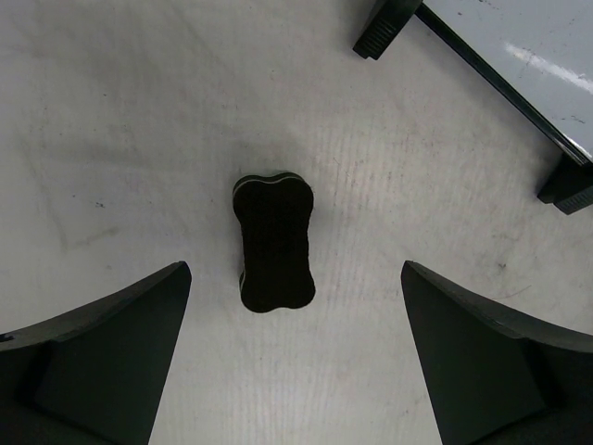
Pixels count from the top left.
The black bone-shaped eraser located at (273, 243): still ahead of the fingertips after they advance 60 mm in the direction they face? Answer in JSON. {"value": false}
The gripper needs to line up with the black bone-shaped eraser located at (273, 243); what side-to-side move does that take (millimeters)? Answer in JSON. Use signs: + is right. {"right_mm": -11}
